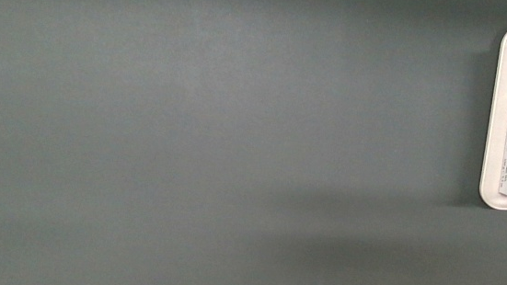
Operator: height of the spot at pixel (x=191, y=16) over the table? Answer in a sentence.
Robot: It's 0.0 centimetres up.
